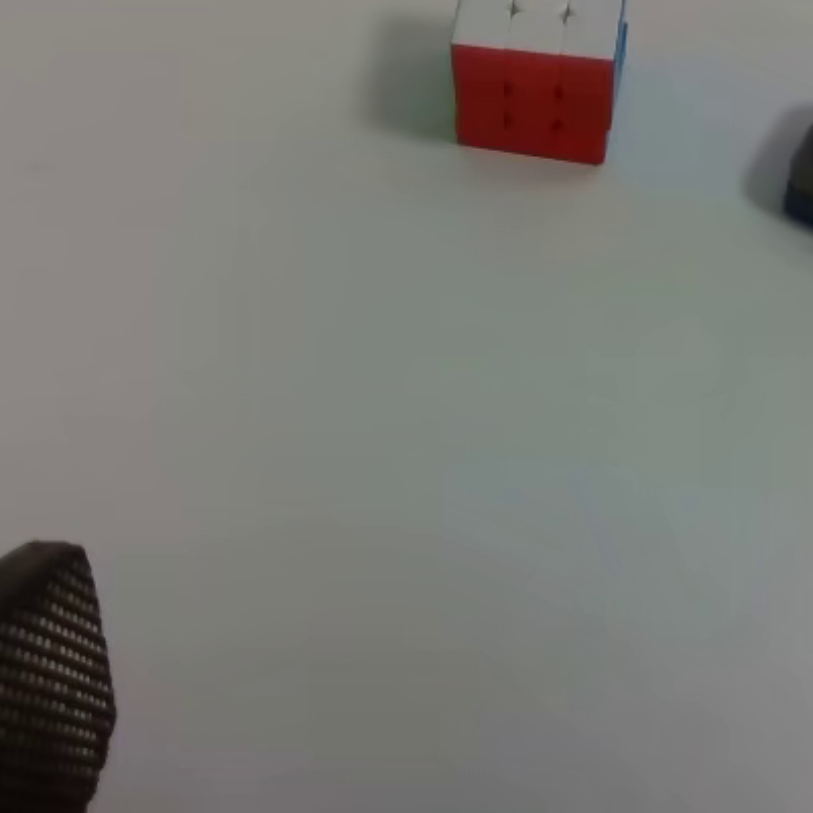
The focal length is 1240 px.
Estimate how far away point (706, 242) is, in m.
0.437
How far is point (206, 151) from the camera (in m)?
0.450
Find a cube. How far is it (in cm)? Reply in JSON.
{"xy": [539, 35], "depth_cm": 41.4}
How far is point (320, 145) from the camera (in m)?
0.453
